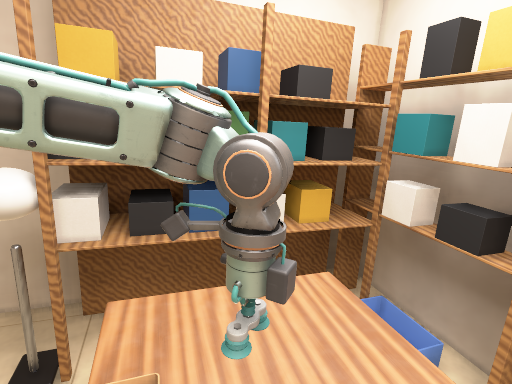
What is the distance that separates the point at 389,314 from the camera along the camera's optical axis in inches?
78.02

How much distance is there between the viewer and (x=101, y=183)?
168.5cm

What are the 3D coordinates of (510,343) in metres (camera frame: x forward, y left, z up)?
(1.204, -1.042, -0.620)

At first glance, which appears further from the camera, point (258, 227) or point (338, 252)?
point (338, 252)

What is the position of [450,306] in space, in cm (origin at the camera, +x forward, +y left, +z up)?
(184.7, -122.1, -71.9)

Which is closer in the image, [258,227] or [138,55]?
[258,227]

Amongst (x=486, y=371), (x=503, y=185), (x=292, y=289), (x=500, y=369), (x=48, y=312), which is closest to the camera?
(x=292, y=289)

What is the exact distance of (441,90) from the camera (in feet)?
6.107

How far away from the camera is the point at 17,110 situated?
0.223 metres

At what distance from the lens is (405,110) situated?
83.79 inches

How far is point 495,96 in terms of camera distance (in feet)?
5.157

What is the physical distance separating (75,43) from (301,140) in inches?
46.41

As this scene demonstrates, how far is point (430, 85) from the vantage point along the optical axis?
1.689m

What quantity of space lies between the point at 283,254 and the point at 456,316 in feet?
6.770

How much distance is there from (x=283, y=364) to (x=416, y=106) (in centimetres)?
198.5

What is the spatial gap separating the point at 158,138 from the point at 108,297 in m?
2.079

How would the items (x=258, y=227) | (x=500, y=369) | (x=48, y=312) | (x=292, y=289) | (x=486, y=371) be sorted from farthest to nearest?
(x=48, y=312) → (x=486, y=371) → (x=500, y=369) → (x=292, y=289) → (x=258, y=227)

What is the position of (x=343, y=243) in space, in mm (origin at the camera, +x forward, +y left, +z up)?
(2297, -683, -402)

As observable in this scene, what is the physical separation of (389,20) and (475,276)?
189.3 cm

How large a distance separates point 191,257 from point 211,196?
0.702 metres

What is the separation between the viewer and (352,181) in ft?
7.159

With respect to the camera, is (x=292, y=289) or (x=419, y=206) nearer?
(x=292, y=289)

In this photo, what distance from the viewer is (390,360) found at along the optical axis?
0.702 meters
